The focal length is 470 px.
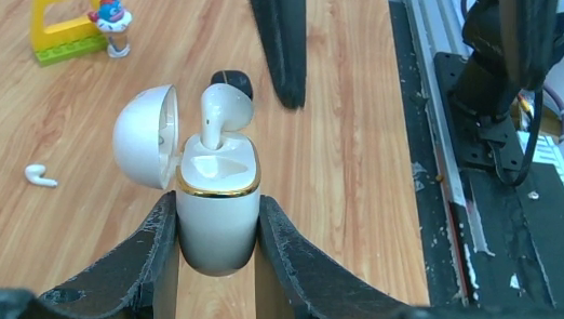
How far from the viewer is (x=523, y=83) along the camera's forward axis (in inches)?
4.55

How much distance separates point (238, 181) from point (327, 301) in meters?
0.048

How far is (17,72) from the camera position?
0.492 meters

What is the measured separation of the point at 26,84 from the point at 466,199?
47.2 cm

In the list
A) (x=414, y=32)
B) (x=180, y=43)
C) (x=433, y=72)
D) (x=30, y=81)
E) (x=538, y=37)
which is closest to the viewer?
(x=538, y=37)

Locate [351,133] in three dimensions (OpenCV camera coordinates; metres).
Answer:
(0.073, -0.028, 0.513)

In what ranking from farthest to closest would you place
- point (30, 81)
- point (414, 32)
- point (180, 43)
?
point (414, 32), point (180, 43), point (30, 81)

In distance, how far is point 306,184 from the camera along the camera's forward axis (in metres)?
0.454

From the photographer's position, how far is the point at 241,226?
0.385 feet

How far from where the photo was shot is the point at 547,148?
0.545 m

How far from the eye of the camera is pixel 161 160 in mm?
111

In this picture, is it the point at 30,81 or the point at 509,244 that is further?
the point at 30,81

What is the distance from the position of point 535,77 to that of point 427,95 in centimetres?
49.5

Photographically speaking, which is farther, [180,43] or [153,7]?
[153,7]

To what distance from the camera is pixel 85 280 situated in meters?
0.079

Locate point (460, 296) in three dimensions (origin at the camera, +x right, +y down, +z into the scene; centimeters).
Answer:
(14.8, 11.5, 41.4)

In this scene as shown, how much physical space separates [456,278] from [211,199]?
36.6 centimetres

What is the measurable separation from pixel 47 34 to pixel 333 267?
0.519 m

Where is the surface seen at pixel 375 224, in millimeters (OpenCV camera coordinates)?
(82, 58, 435)

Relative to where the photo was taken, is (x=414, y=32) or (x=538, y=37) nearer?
(x=538, y=37)

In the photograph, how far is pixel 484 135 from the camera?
52.8 centimetres

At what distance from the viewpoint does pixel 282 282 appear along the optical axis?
8.6 cm

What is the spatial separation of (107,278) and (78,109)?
1.430 feet
